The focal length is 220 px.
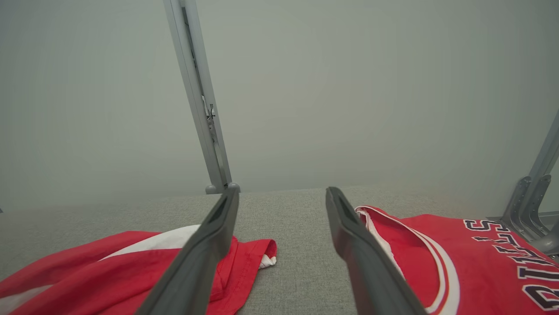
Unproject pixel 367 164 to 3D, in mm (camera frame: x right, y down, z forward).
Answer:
(270, 22, 669)

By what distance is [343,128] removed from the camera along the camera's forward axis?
631 millimetres

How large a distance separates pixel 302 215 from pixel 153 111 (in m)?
0.544

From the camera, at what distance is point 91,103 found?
24.72 inches

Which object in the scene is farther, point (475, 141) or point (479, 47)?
point (475, 141)

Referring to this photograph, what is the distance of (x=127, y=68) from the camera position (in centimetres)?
58.9

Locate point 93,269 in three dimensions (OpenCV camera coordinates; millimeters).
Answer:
(-174, 104, 188)

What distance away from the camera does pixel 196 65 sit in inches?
23.35

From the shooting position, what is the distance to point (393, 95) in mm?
590

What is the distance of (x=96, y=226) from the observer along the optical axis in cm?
34.7

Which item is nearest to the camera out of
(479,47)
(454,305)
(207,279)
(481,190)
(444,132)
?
(207,279)

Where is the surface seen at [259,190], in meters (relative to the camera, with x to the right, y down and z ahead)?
(-0.067, 0.110, 0.726)

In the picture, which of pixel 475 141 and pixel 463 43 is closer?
pixel 463 43

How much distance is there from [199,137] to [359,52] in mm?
493

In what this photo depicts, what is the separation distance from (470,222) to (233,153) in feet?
1.890

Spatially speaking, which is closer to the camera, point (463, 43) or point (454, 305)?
point (454, 305)

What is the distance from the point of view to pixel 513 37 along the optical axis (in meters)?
0.516

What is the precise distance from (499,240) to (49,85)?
3.418 ft

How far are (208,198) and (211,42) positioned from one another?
398 mm

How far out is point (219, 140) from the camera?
0.667 metres

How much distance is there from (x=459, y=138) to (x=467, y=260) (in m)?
0.557

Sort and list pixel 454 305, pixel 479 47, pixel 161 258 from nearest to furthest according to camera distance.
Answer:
pixel 454 305, pixel 161 258, pixel 479 47

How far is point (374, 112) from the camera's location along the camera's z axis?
1.995 feet
